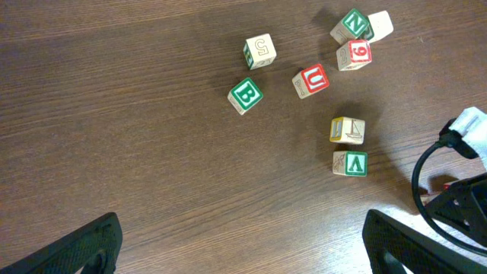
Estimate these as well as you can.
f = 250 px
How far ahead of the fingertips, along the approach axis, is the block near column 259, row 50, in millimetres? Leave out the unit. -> 242
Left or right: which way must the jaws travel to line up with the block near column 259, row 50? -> right
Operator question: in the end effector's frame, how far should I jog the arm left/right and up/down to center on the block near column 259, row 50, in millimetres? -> right 19, up 35
